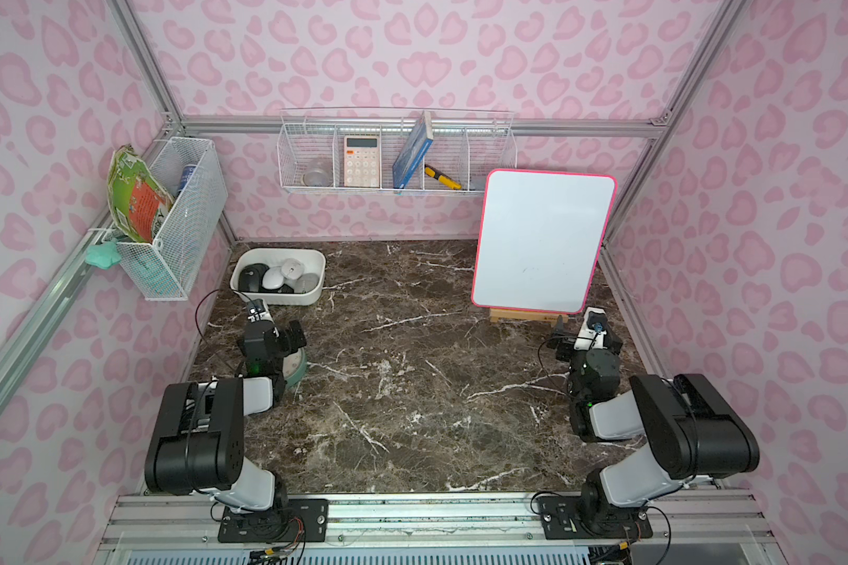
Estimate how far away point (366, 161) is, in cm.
96.8
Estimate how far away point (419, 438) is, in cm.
85.3
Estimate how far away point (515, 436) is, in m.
0.853
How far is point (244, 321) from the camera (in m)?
1.046
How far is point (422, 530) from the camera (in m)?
0.739
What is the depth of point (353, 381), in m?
0.938
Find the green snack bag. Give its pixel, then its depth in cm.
(137, 200), 75.1 cm
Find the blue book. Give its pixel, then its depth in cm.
(408, 163), 92.1 cm
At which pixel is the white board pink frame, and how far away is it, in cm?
(538, 240), 92.9 cm
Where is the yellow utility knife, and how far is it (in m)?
(444, 180), 0.995 m
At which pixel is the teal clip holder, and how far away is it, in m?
(105, 258), 0.631 m
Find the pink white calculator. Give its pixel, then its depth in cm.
(362, 165), 96.8 cm
